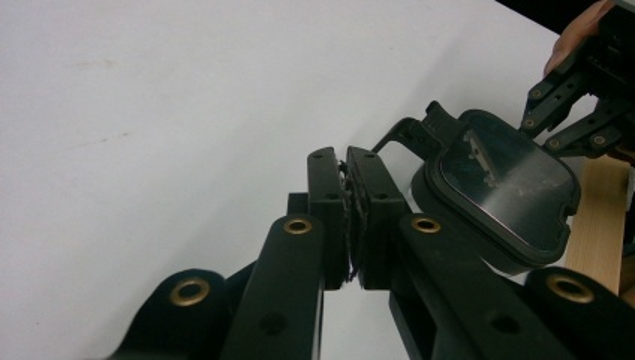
1. is the camera less than 3.3cm away from the point at [478, 276]
no
2. Pick the farther one: the point at [463, 227] or the point at [336, 344].
Seen from the camera, of the point at [463, 227] and the point at [336, 344] the further one is the point at [336, 344].
3. the point at [247, 81] vs the point at [223, 174], which is further away
Between the point at [247, 81] and the point at [223, 174], the more distant from the lens is the point at [247, 81].
4. Checking: how far is the point at [366, 306] from my camera right now? Roughly is fine.
From the viewpoint of this photo, the point at [366, 306] is 20cm away.
